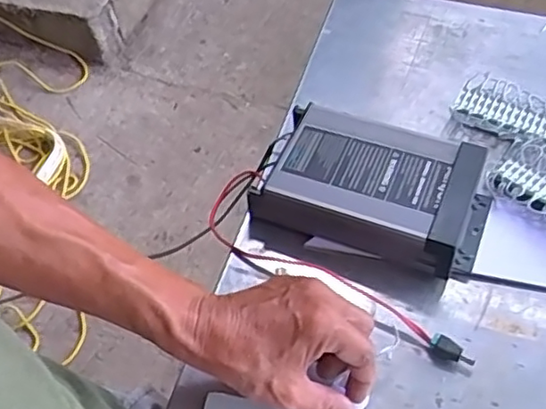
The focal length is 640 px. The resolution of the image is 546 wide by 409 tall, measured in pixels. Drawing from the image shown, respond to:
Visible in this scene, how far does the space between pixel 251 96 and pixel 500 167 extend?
1.19m

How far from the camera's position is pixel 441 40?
69.2 cm

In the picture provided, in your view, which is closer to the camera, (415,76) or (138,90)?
(415,76)

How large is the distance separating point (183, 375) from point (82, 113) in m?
1.31

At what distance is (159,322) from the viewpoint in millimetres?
393

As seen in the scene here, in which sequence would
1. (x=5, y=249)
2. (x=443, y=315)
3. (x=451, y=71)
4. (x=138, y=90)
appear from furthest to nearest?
(x=138, y=90) > (x=451, y=71) > (x=443, y=315) > (x=5, y=249)

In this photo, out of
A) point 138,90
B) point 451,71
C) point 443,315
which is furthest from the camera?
point 138,90

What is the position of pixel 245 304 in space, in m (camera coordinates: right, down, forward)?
(-0.018, 0.065, 0.416)

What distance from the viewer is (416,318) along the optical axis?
50.1 centimetres

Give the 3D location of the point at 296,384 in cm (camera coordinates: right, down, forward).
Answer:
(1.5, 11.4, 40.3)

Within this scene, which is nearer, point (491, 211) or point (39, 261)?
point (39, 261)

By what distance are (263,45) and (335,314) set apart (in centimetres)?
150.7

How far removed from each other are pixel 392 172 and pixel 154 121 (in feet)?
4.00

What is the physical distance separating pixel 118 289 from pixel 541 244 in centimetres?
35.1

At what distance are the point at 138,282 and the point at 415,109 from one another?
0.36 meters

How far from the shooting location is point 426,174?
520 millimetres

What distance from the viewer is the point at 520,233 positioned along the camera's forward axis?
0.54 m

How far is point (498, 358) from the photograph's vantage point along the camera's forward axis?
0.48 m

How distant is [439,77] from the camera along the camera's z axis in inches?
25.71

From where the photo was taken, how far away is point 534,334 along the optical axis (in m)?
0.49

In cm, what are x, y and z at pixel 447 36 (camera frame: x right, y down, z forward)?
(19.3, -18.5, 69.8)

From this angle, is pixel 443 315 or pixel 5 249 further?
pixel 443 315

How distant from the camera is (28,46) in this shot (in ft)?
5.83
